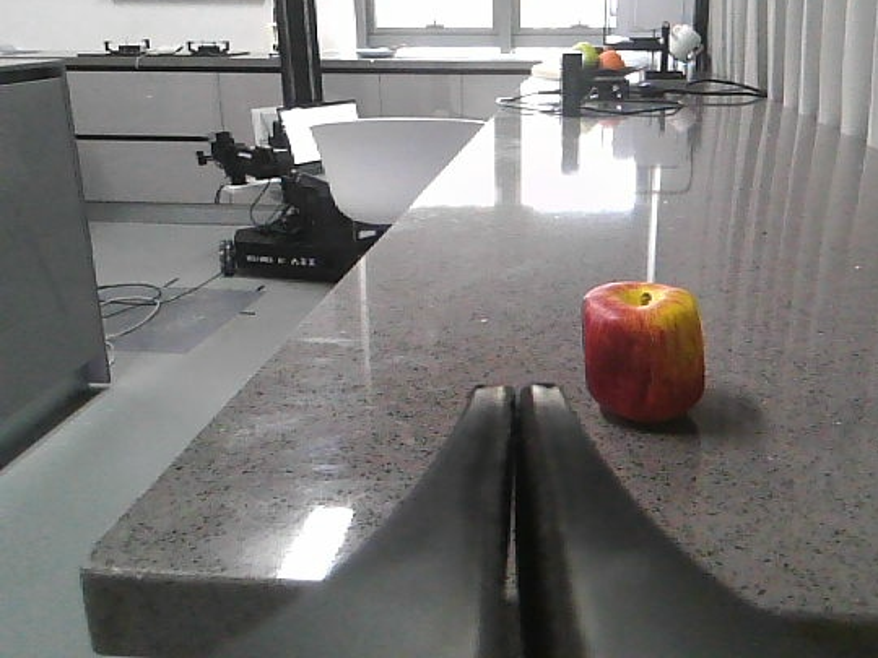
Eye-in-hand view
the apple at (641, 325) camera range ... 39.2 cm
breadth of the apple at (641, 325) ... 5.9 cm
